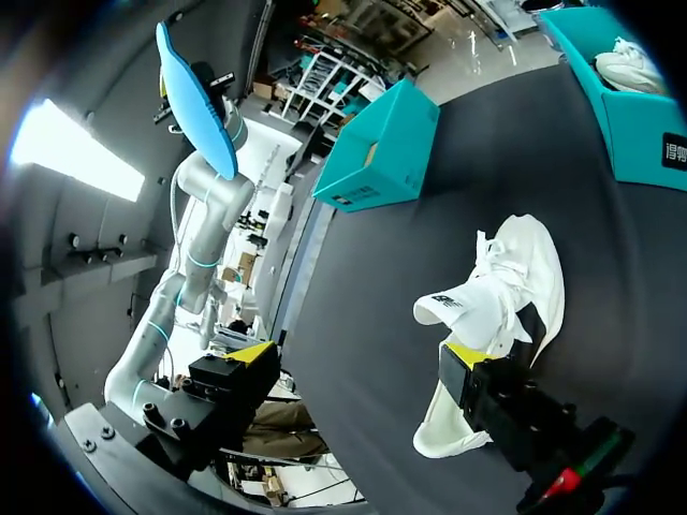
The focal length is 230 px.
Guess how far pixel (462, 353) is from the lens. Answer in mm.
94 millimeters from the camera.

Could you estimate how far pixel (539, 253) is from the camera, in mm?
Depth: 186 millimeters.

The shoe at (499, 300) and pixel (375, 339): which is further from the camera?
Pixel (375, 339).

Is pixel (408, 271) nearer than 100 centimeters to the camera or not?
Yes.

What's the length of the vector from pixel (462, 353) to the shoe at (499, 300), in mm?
106 millimeters or so.

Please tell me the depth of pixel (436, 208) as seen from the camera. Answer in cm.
41.6 centimeters, roughly.

